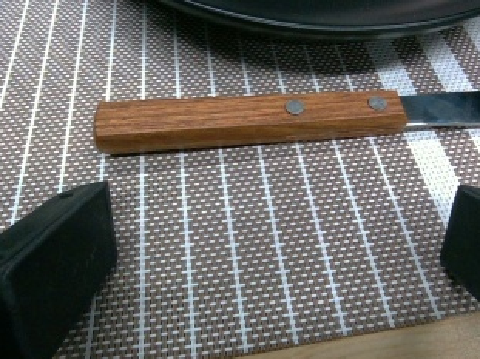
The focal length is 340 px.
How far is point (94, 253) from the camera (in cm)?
7.6
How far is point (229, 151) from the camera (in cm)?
11.1
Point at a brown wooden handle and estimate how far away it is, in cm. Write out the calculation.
Pixel: (156, 125)
Opposite edges: (94, 129), (404, 111)
Size in pixels = √((404 − 94)² + (129 − 111)²) = 311 px
Actual size ≈ 9.7 cm
Distance = focal length × actual size ÷ size in pixels = 340 × 9.7 ÷ 311 = 10.6 cm
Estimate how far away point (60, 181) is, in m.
0.106
